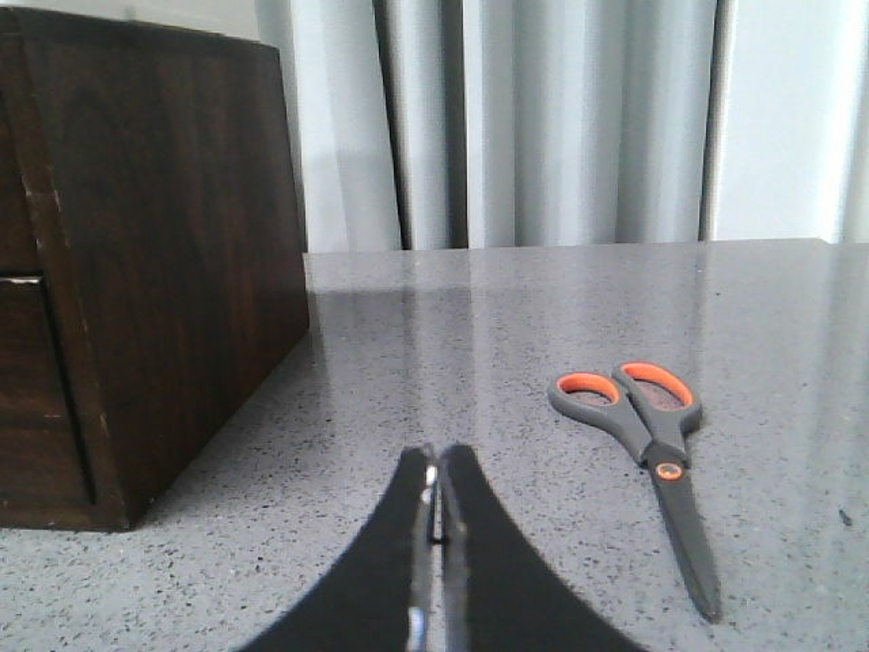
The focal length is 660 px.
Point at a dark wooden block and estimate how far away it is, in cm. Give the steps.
Pixel: (145, 141)
Endpoints: (154, 27), (154, 497)
Size in the image = 497 - 27 = 470 px
Physical size ≈ 21.1 cm
Depth = focal length * physical size / size in the image = 660 * 21.1 / 470 = 29.6 cm
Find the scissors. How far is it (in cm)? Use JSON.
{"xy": [614, 404], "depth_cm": 35.7}
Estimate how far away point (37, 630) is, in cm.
23.6
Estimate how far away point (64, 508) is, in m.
0.284
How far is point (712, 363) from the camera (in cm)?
42.7
